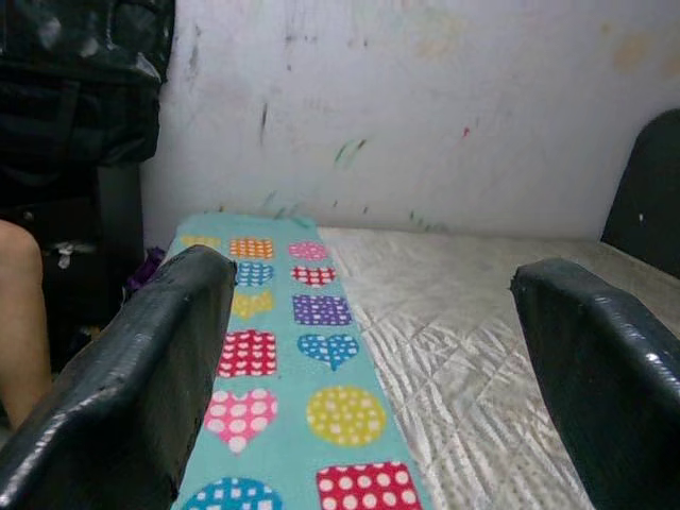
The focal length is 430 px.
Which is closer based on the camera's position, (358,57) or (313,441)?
(313,441)

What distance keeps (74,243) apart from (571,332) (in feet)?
4.08

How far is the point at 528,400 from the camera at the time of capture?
0.79 meters

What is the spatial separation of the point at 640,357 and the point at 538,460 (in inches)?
27.99

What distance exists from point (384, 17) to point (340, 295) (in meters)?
0.90

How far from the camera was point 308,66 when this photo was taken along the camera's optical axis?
137.2 centimetres

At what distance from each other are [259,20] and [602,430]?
1452 millimetres

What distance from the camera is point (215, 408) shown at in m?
0.67

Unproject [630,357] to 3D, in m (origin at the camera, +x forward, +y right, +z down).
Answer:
(0.065, 0.043, 0.016)

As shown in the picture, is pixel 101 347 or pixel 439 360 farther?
pixel 439 360

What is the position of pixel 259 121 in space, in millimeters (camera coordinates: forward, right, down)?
(1407, -259, -417)

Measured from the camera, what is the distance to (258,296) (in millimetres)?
1004

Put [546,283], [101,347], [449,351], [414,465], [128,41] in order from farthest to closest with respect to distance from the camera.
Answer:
[128,41] → [449,351] → [414,465] → [546,283] → [101,347]

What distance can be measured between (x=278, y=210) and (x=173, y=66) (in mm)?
549

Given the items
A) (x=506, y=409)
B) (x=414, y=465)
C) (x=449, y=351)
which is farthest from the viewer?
(x=449, y=351)

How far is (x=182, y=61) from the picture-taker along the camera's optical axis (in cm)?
130.5

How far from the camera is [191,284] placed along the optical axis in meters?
0.08

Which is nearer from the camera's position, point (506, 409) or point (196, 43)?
point (506, 409)

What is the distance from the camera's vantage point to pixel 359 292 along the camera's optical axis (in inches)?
43.19

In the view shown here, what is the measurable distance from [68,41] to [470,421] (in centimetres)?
139.5

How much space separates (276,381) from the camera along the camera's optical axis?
0.75 metres

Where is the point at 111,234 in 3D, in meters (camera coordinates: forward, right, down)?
(1.149, -0.605, -0.043)

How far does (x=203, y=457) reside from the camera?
0.59 metres
